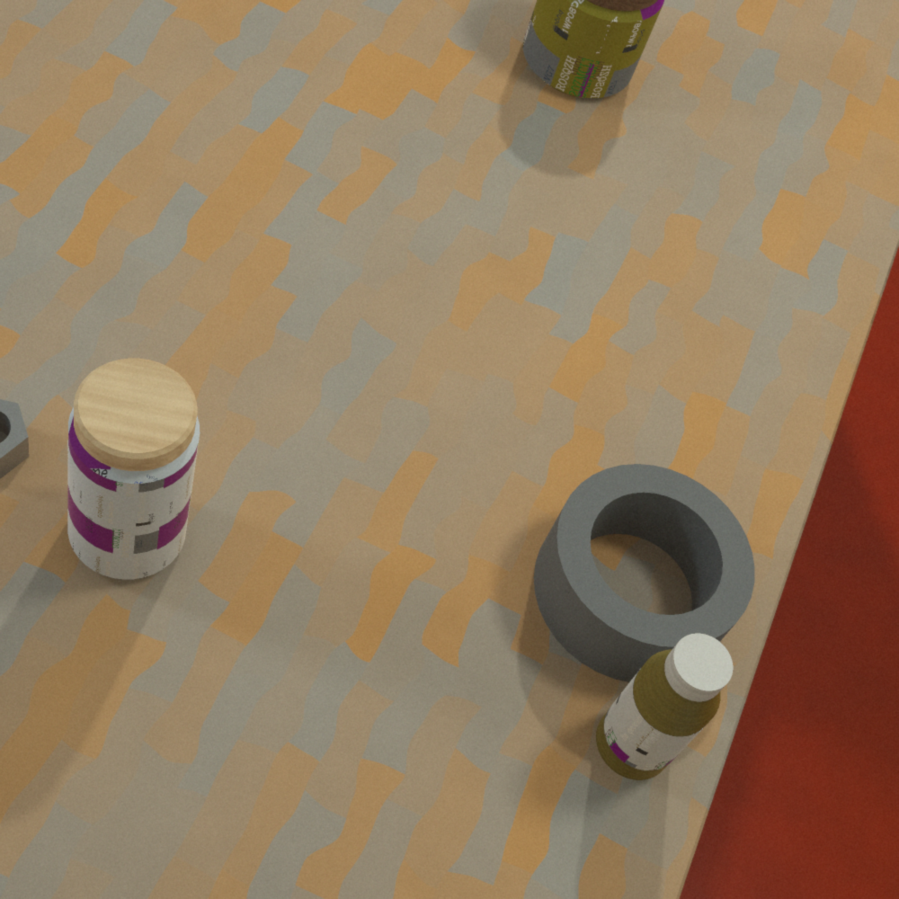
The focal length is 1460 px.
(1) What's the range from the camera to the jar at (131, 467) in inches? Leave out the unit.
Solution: 26.7
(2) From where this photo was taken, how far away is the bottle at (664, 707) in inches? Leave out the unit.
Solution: 28.0
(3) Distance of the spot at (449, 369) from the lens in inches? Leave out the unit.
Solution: 35.2
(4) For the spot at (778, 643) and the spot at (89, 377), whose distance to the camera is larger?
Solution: spot at (778, 643)
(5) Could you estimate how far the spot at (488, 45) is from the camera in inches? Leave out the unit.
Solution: 41.8
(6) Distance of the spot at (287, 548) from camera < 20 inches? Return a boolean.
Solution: False
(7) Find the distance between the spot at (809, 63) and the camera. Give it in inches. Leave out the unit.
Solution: 44.5
